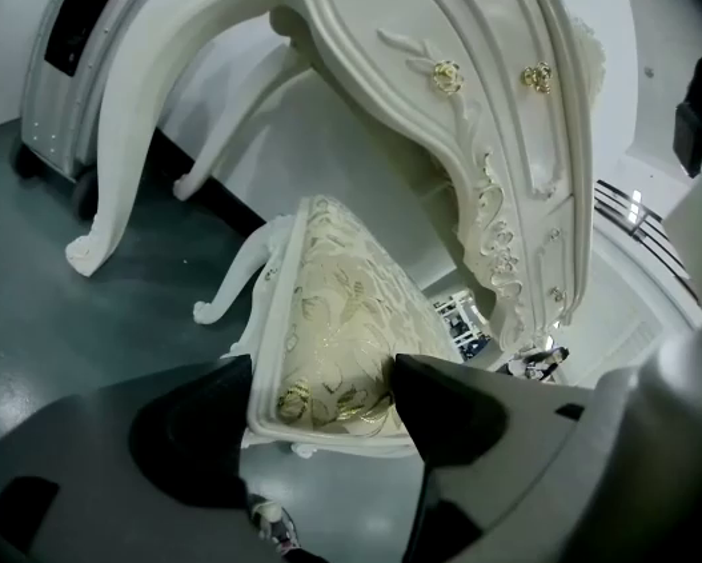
Prompt: Next: depth of the spot at pixel 255,162 minus depth of the spot at pixel 189,262. No need to be exact. Say it as you would aloud.
Response: Seven centimetres

Prompt: camera to the spot at pixel 172,206 distance pls
No need to be exact. Say it as you would aloud.
Response: Forty-three centimetres

Prompt: Would you say the spot at pixel 328,106 sits under 20 centimetres away from the camera? Write 1 for yes and 0 for no.
Response: 0

Prompt: What's the camera's distance to the spot at pixel 354,130? No need to be exact. Say it as you would aloud.
Response: Forty-seven centimetres

